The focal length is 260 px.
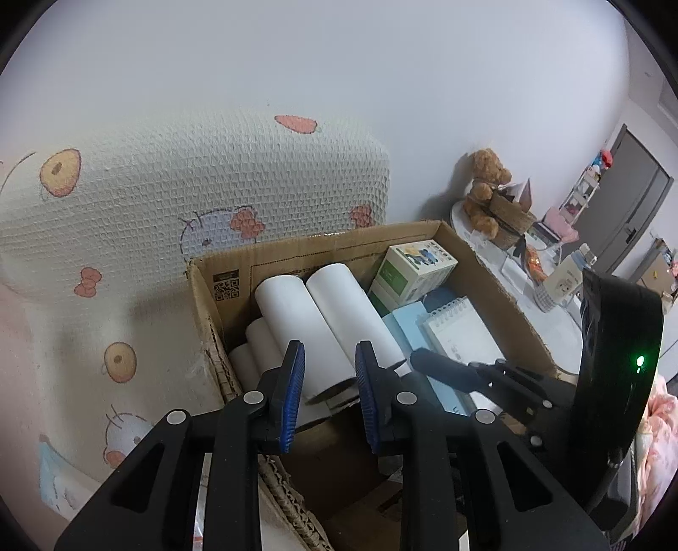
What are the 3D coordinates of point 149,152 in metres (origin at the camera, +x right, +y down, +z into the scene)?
(-0.169, -0.118, 0.170)

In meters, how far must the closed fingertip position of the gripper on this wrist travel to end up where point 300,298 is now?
0.079

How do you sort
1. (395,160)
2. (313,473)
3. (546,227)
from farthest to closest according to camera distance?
(546,227) > (395,160) > (313,473)

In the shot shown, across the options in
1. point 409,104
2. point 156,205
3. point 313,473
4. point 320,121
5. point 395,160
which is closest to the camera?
point 156,205

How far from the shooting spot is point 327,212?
32.9 cm

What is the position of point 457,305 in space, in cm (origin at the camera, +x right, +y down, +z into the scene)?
(13.4, 2.6, 26.5)

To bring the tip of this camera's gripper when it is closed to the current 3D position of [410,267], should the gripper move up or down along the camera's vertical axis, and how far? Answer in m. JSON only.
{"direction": "up", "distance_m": 0.050}

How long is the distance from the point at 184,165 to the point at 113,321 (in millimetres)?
241

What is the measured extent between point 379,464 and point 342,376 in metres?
0.176

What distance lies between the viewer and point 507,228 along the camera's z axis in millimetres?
571

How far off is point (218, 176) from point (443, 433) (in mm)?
261

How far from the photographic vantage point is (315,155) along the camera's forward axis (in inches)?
10.18

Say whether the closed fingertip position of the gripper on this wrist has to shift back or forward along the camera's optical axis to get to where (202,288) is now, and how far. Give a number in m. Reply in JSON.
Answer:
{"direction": "forward", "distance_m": 0.026}

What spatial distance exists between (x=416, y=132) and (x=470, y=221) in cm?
31.6

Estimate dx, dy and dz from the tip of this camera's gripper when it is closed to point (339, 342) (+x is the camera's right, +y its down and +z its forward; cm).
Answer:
(0.4, 1.0, 6.3)

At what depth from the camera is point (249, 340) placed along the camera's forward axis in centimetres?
21.9

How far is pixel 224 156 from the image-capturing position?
0.211 meters

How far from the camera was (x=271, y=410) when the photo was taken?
0.079 m

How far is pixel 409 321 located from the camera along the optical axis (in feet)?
0.819

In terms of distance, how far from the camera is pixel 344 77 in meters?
0.297

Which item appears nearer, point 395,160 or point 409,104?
point 409,104

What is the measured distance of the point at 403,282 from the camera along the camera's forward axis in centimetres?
26.2

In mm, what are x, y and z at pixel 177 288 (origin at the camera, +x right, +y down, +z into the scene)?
(-209, 7, 300)

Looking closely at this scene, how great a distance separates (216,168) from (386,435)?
24.9 cm

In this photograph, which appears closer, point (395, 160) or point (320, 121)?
point (320, 121)

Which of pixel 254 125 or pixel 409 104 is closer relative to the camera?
pixel 254 125

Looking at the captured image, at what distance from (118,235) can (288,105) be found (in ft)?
0.895
